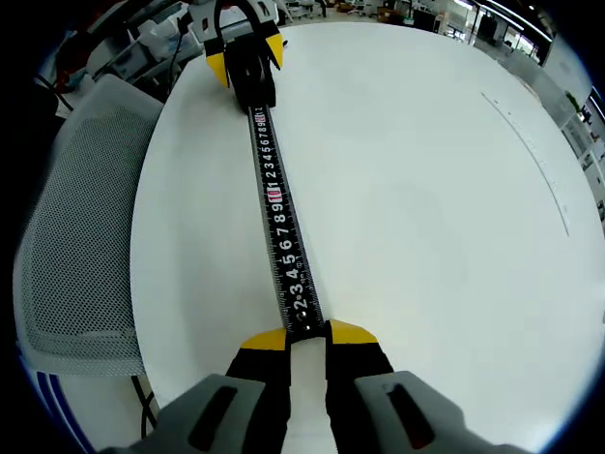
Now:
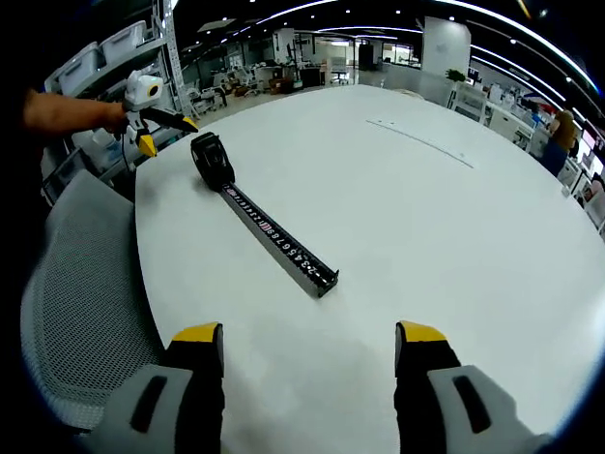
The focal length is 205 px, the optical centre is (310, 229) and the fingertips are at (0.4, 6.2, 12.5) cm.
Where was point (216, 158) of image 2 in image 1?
[248, 70]
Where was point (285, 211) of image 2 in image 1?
[323, 164]
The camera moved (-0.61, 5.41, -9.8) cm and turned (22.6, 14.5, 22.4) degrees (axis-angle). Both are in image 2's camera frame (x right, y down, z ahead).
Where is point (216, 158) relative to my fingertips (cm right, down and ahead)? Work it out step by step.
Match in image 1: (248, 70)
Lens distortion: too large to triangulate
Depth by eye ≈ 27.4 cm
Right of the camera ≈ -14.2 cm
Down from the camera ≈ -10.8 cm
From the fingertips = (right, down, depth) − fingertips = (-14.2, -10.8, 27.4) − (0.4, 6.2, 12.5) = (-14.6, -17.0, 14.9) cm
Between the fingers? no
